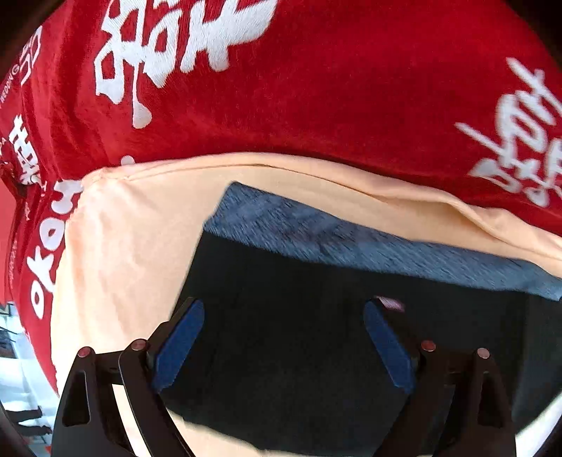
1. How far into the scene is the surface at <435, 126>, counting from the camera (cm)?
11
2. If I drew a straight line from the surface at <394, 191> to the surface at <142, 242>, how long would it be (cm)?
26
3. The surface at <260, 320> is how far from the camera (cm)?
14
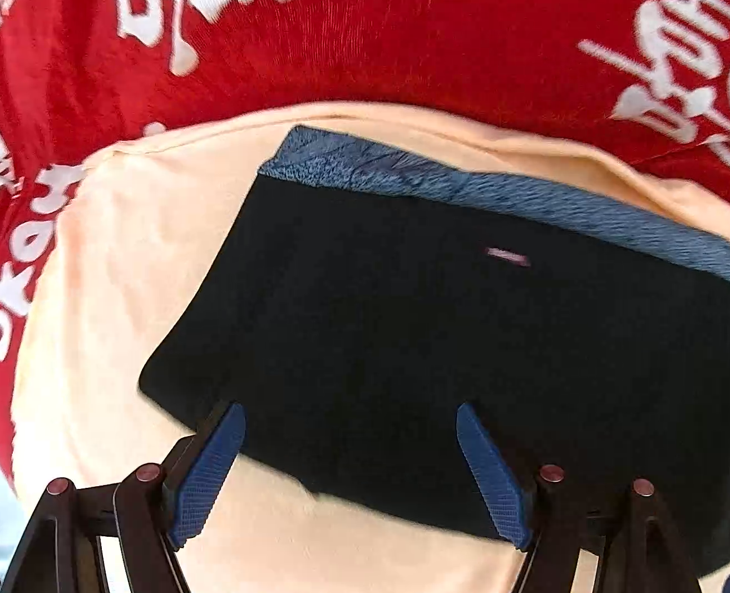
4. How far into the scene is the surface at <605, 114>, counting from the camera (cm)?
16
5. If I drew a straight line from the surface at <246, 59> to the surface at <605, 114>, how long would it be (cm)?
26
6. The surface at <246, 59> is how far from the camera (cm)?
20
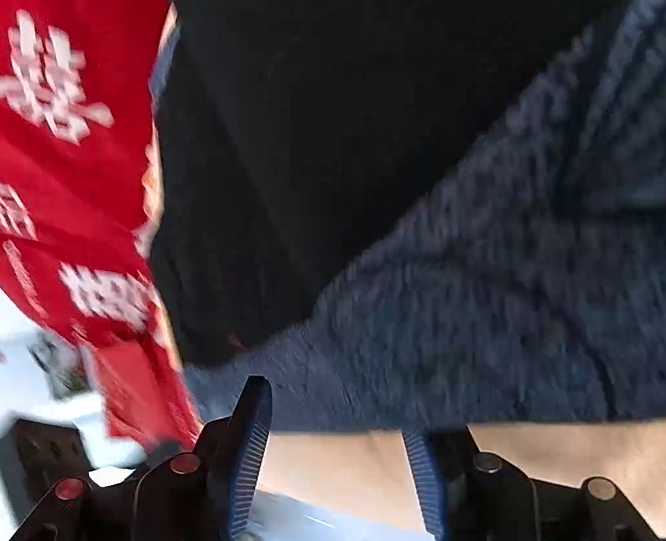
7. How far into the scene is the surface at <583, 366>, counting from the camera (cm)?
7
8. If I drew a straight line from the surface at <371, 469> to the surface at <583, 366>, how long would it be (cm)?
14
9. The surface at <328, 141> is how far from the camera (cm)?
10
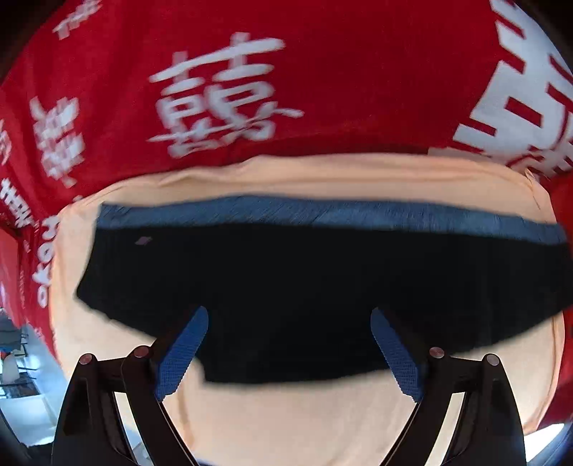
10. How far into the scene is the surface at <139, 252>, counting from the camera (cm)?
27
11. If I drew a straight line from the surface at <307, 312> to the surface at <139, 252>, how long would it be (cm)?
25
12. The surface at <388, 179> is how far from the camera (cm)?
24
